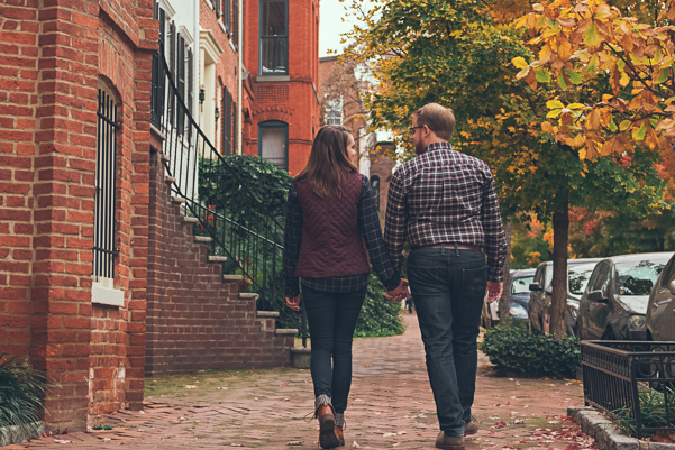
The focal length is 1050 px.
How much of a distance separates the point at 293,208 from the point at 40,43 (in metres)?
2.33

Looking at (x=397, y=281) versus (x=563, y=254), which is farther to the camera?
(x=563, y=254)

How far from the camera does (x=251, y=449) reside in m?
6.85

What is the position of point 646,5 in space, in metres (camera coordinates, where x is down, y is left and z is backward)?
(-2.74, -3.85, -12.98)

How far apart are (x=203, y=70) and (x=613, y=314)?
10577 millimetres

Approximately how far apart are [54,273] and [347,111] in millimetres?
38146

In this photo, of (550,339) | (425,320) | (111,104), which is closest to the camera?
(425,320)

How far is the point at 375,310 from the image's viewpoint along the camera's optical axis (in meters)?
23.9

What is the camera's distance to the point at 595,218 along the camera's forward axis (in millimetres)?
34245

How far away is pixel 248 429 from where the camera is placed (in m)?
7.97

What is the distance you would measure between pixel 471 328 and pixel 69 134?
10.5ft

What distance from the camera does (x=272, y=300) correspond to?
625 inches

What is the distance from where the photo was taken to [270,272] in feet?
53.1

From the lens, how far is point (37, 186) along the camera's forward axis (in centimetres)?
752

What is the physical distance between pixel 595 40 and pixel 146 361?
8041 mm

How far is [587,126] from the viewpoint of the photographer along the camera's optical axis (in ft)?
23.7

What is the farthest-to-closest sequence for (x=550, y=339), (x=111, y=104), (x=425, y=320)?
(x=550, y=339) → (x=111, y=104) → (x=425, y=320)

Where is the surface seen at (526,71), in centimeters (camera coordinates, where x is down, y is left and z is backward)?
(-100, -123, -682)

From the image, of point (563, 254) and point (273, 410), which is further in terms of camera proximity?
point (563, 254)

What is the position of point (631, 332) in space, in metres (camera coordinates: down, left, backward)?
(1.27, -3.47, -12.45)

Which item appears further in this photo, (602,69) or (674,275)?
(674,275)

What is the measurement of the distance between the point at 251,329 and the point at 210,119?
7918mm

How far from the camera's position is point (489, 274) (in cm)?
681
